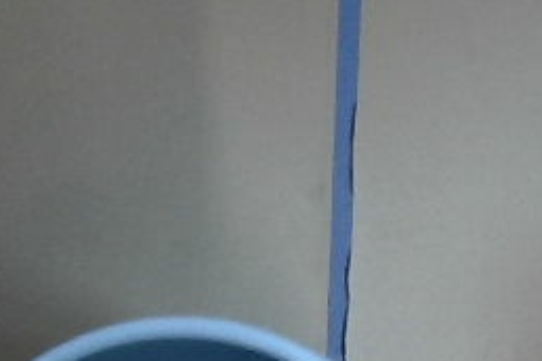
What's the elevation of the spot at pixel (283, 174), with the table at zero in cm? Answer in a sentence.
Measured up from the table, the spot at pixel (283, 174) is at 0.0 cm.

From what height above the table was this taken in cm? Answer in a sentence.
The camera is 14.8 cm above the table.

